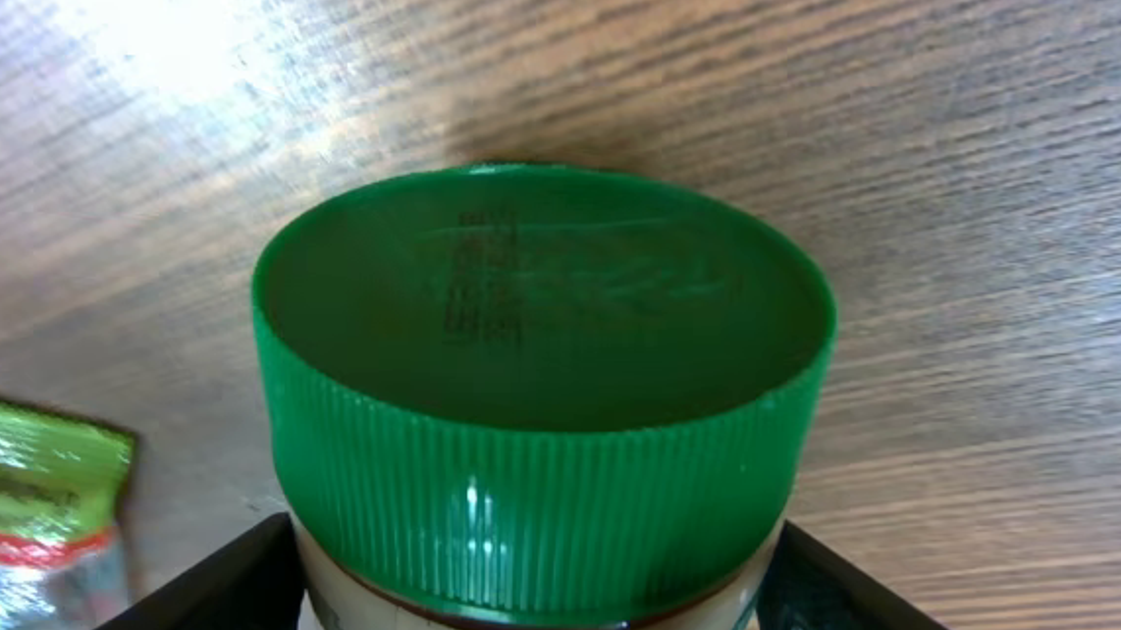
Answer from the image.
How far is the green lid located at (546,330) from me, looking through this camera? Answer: Approx. 0.067 m
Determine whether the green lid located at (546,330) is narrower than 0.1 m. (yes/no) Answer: Yes
